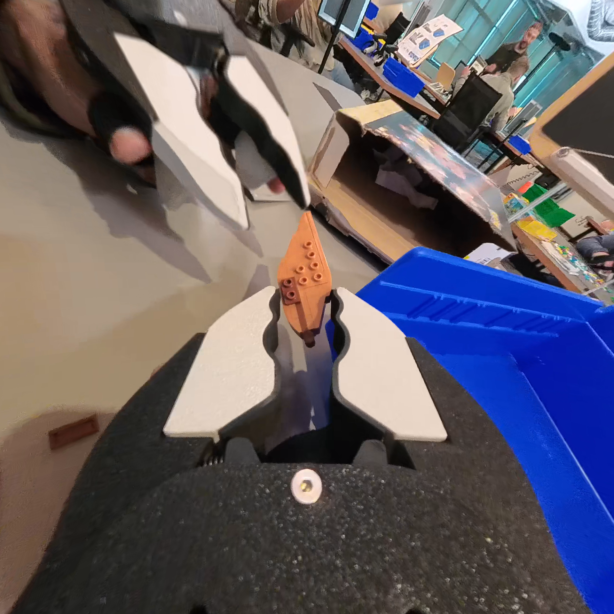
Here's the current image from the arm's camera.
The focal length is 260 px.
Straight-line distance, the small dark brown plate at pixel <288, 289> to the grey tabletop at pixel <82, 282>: 121 mm.
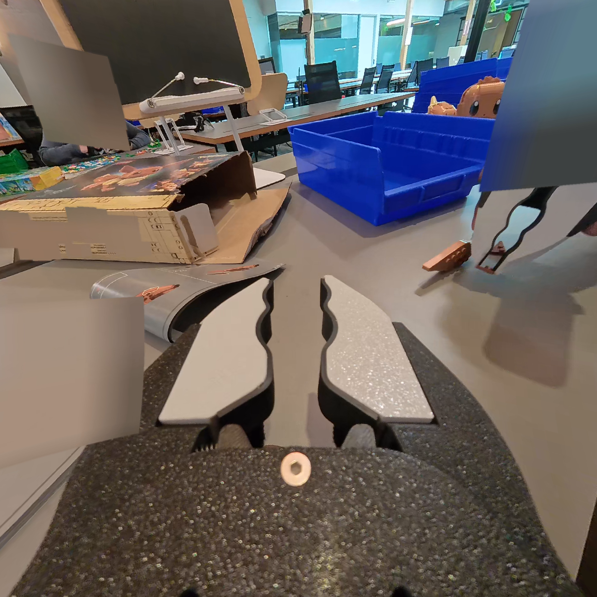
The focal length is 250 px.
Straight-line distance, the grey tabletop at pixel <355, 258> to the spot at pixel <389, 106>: 3207 mm.
